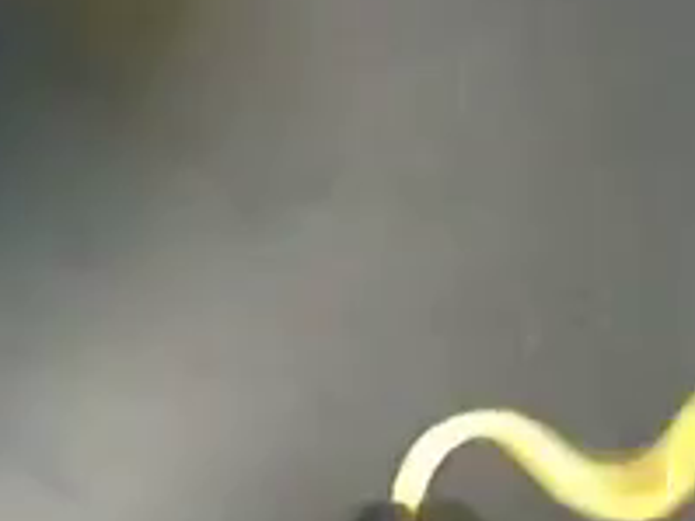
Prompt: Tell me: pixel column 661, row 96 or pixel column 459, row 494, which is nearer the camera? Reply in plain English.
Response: Comparing how far pixel column 661, row 96 and pixel column 459, row 494 are from the camera, the nearer is pixel column 459, row 494.

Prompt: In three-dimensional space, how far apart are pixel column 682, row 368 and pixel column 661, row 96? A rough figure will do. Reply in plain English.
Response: The distance of pixel column 682, row 368 from pixel column 661, row 96 is about 4 centimeters.

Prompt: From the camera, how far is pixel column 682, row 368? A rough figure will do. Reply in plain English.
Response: The distance between the lens and pixel column 682, row 368 is 15 centimeters.

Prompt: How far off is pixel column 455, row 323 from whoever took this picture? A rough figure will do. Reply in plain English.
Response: The distance from the camera to pixel column 455, row 323 is 15 centimeters.

